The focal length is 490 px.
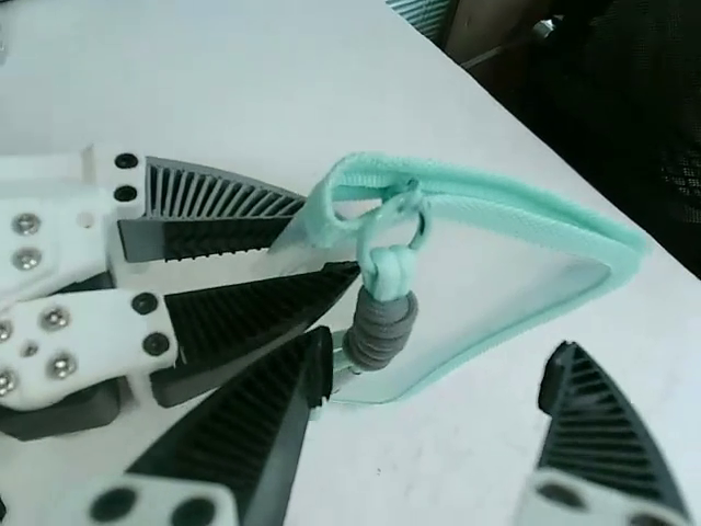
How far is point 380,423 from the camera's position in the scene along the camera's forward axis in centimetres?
32.1

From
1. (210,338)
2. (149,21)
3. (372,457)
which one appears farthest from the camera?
(149,21)

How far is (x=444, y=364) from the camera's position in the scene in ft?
1.133

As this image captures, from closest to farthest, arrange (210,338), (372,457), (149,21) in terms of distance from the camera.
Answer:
1. (210,338)
2. (372,457)
3. (149,21)

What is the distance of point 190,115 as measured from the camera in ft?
1.295

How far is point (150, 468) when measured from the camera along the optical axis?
0.277ft

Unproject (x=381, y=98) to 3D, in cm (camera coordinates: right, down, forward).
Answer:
(1.8, -15.5, 46.5)

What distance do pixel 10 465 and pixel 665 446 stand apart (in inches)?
16.96

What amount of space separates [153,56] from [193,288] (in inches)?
8.51

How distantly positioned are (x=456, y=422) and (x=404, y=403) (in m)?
0.038

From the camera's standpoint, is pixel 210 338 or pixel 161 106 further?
pixel 161 106

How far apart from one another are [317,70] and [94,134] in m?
0.199

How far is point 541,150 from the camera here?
0.490 m

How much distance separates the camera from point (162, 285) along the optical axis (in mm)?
326

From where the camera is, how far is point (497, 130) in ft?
1.598

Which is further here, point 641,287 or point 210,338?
point 641,287

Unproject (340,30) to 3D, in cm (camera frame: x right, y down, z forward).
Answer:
(-2.2, -23.2, 49.3)

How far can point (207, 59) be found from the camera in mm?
427

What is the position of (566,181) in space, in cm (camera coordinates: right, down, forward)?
(19.8, -7.9, 47.9)

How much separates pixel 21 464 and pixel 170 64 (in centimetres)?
31.4

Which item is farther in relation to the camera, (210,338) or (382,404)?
(382,404)

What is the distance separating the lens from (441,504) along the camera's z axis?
30.9 centimetres

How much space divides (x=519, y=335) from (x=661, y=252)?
0.637ft
